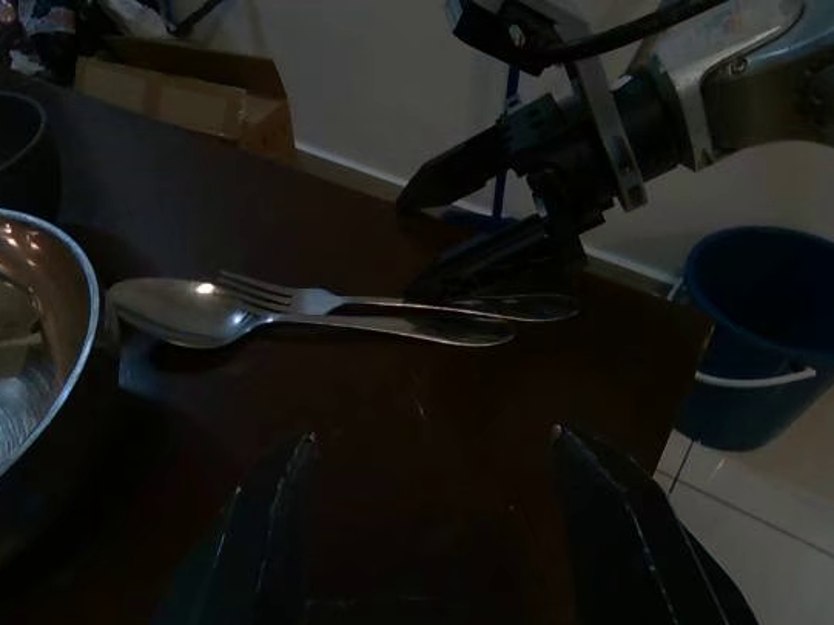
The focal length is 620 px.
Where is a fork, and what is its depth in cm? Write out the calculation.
Position in the image: (315, 301)
Opposite edges: (228, 290), (575, 314)
Apparent span = √((575 − 228)² + (314 − 290)²) = 348 px
Actual span ≈ 16.9 cm
Distance from the camera = focal length × actual span ÷ apparent span = 620 × 16.9 ÷ 348 = 30.1 cm
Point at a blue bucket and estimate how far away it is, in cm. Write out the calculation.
Position in the image: (757, 371)
Opposite edges: (768, 441), (779, 228)
Apparent span = √((779 − 768)² + (441 − 228)²) = 213 px
Actual span ≈ 32.7 cm
Distance from the camera = focal length × actual span ÷ apparent span = 620 × 32.7 ÷ 213 = 95.2 cm
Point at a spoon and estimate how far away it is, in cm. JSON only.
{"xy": [181, 315], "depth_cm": 28.4}
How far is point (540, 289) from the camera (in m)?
0.303
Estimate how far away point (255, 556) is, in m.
0.077
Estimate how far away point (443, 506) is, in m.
0.233
